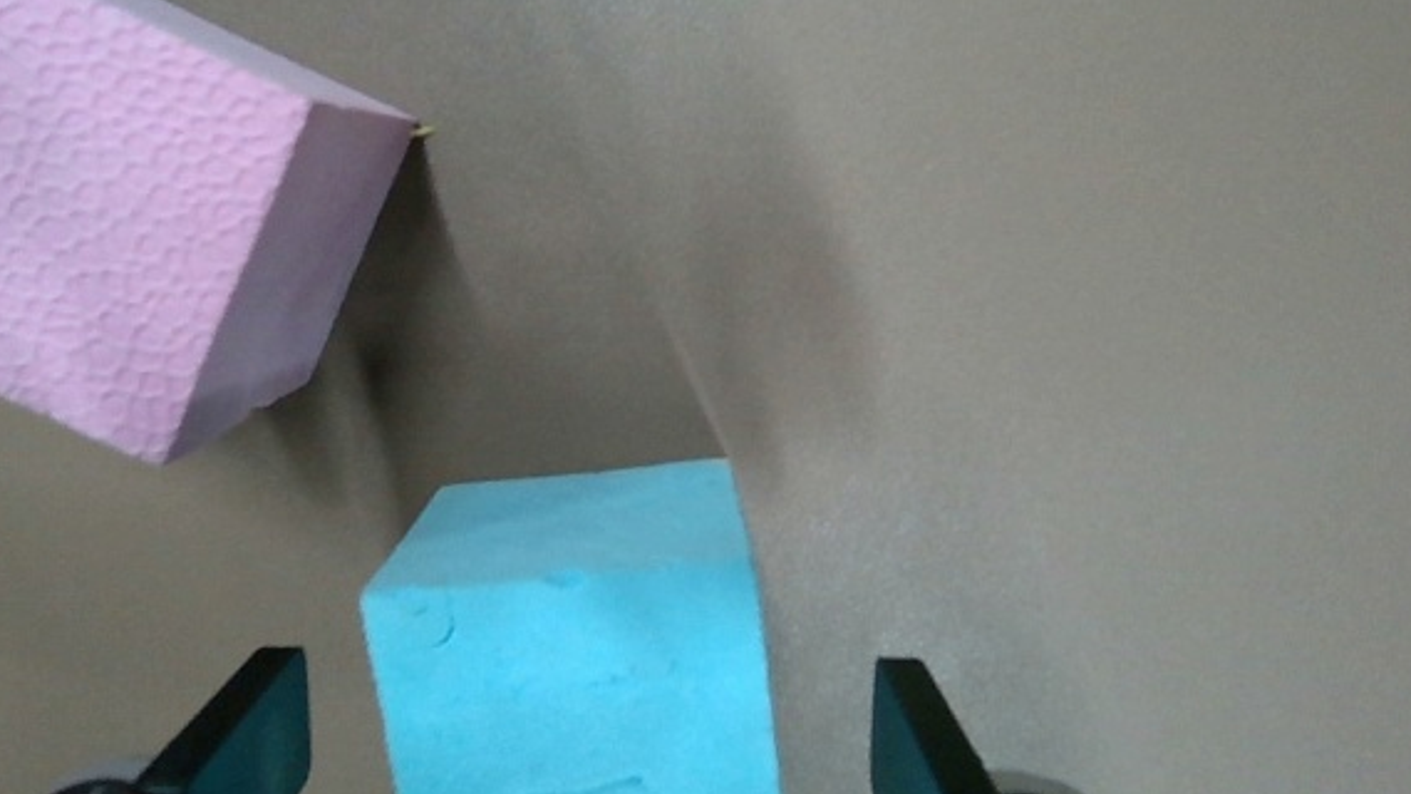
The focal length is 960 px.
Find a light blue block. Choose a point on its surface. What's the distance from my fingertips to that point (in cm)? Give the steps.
Where the fingertips would meet: at (592, 706), depth ≈ 16.4 cm
Light blue block: at (564, 624), depth ≈ 14.7 cm
Ahead = object depth − fingertip depth = 14.7 − 16.4 = -1.7 cm
Right of the fingertips ≈ -0.3 cm
Down from the fingertips ≈ -1.9 cm
Straight-line distance = √(ahead² + right² + down²) = √((-1.7)² + (-0.3)² + (-1.9)²) = 2.6 cm
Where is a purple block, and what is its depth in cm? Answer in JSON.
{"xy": [112, 207], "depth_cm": 13.7}
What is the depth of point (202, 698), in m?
0.214
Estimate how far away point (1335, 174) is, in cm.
19.2
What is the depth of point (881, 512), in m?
0.204
